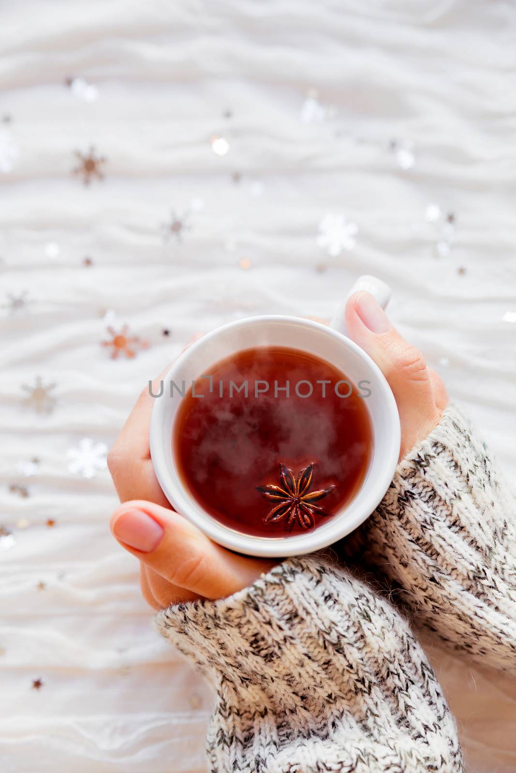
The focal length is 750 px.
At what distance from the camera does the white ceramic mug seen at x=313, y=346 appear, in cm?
28.1 cm.

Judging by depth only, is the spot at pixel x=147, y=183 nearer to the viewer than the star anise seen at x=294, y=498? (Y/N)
N.

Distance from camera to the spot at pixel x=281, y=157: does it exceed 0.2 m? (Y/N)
Y.

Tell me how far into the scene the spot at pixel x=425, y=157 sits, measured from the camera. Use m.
0.379 m.

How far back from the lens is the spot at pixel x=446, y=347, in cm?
36.6 cm.

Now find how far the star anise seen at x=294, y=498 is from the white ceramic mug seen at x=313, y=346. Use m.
0.058 m.

